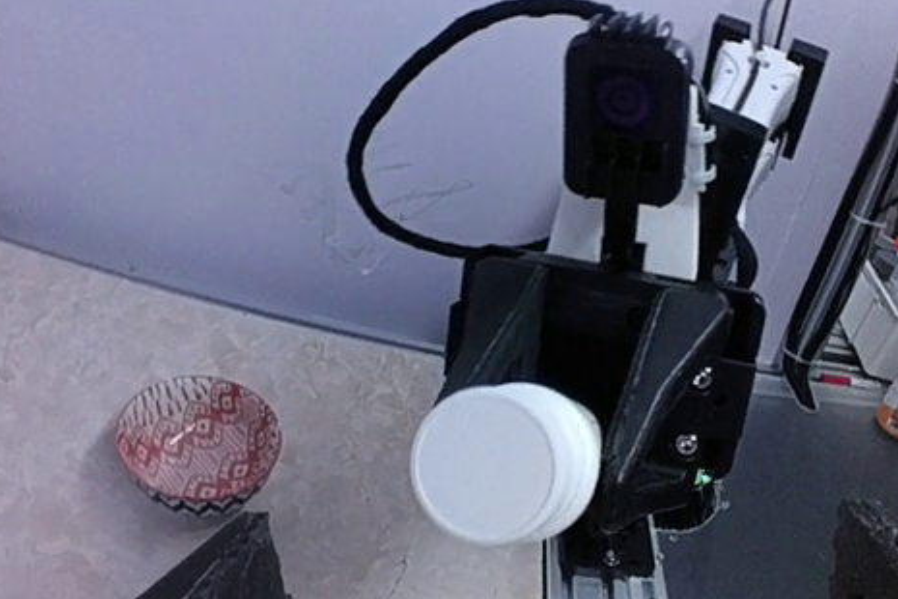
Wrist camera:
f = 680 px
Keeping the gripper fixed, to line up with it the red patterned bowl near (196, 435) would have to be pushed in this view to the right.
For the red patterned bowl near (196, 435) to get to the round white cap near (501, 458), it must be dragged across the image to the right.
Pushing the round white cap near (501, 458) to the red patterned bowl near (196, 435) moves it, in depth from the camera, farther
